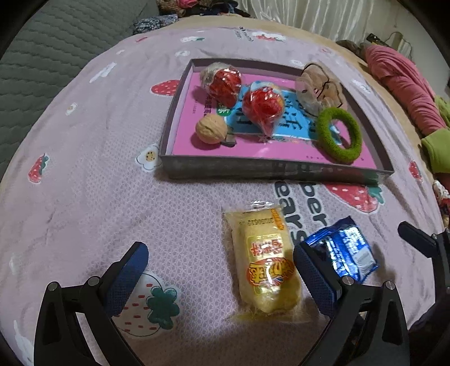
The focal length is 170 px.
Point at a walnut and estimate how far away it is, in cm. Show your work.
Position in the image: (211, 129)
Edges: (196, 123), (227, 134)
Size in pixels = sqrt((227 - 196)**2 + (134 - 123)**2) = 33 px
True size ~ 3.4 cm
Depth = focal length * true size / size in pixels = 170 * 3.4 / 33 = 17.5 cm
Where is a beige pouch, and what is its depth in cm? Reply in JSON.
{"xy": [317, 90], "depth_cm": 20.7}
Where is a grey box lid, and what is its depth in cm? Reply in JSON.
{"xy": [269, 168], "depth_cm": 16.0}
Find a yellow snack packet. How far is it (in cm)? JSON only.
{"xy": [266, 263], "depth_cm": 10.9}
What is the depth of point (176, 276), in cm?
12.4
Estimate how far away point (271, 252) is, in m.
0.11
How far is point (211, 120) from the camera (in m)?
0.17
